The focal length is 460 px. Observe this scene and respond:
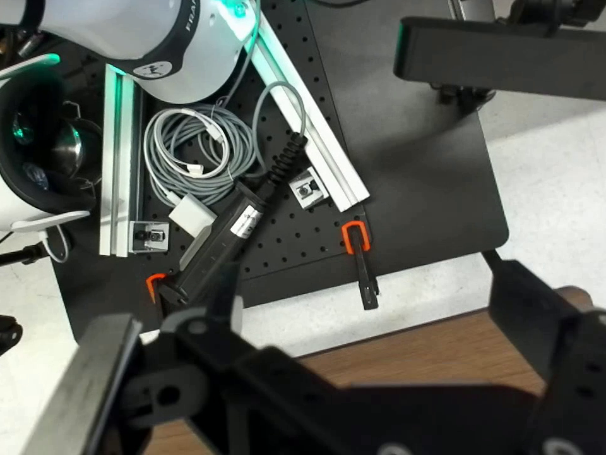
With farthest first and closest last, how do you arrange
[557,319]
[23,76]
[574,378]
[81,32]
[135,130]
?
[135,130] > [23,76] > [81,32] > [557,319] > [574,378]

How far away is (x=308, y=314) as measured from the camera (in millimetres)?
1157

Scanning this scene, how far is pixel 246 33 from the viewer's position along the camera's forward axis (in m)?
0.534

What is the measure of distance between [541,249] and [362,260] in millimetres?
731

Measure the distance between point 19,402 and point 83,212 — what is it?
1.338 metres

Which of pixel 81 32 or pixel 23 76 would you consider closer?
pixel 81 32

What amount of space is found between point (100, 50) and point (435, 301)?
0.922 metres

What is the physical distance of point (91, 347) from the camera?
10.7 cm

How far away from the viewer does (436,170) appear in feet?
1.802

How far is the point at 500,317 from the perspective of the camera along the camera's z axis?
0.160 meters

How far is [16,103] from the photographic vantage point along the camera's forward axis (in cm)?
51.0

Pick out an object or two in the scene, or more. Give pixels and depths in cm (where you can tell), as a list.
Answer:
- coiled grey cable (241, 150)
- flat black bench (423, 190): 55.3 cm

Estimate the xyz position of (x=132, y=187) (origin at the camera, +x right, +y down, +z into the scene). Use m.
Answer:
(-0.219, -0.052, 0.590)

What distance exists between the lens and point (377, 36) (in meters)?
0.548

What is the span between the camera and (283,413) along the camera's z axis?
3.24 inches

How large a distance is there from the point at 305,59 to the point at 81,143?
0.995 ft

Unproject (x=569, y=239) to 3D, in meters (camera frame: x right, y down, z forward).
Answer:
(0.617, 0.027, 1.088)

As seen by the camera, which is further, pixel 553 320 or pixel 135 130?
pixel 135 130
